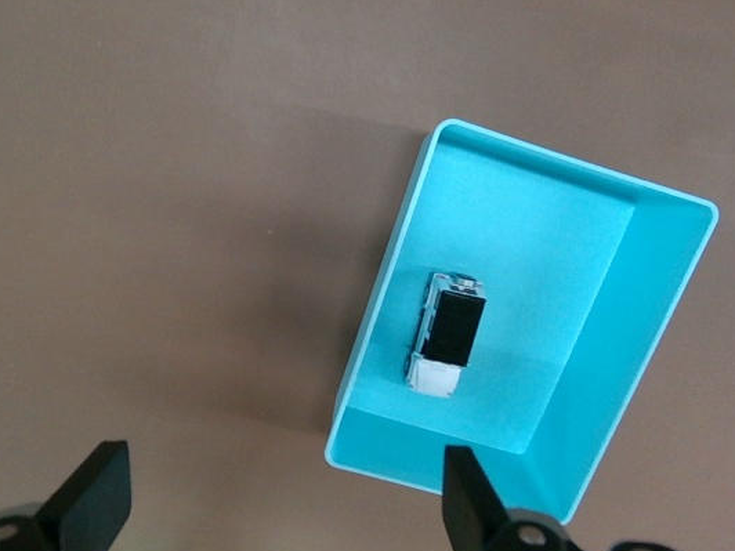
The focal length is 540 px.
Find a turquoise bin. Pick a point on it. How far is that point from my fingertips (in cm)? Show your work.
Where the fingertips would meet: at (291, 459), depth ≈ 16.4 cm
Turquoise bin: at (582, 252), depth ≈ 53.5 cm
Forward = object depth - fingertip depth = 53.5 - 16.4 = 37.1 cm
Right of the fingertips ≈ 26.7 cm
Down from the fingertips ≈ -7.2 cm
Straight-line distance = √(forward² + right² + down²) = √(37.1² + 26.7² + (-7.2)²) = 46.3 cm
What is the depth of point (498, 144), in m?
0.447
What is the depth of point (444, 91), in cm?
50.2
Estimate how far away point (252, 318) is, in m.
0.558
